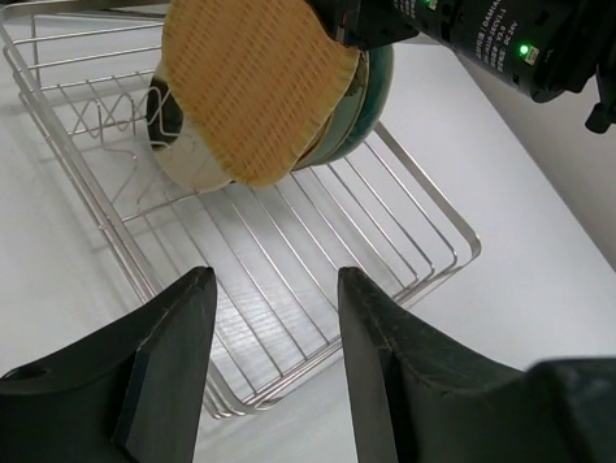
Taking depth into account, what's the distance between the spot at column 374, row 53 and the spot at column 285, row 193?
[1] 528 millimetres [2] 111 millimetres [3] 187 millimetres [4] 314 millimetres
3

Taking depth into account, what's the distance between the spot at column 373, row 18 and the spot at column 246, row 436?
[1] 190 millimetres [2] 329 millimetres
2

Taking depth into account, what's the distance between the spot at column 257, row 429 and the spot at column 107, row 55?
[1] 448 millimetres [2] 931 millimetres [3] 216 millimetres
1

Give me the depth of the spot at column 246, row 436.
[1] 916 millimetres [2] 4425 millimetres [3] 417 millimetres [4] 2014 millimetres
3

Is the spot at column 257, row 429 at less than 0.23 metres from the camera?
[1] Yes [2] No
2

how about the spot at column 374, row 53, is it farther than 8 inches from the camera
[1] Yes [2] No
1

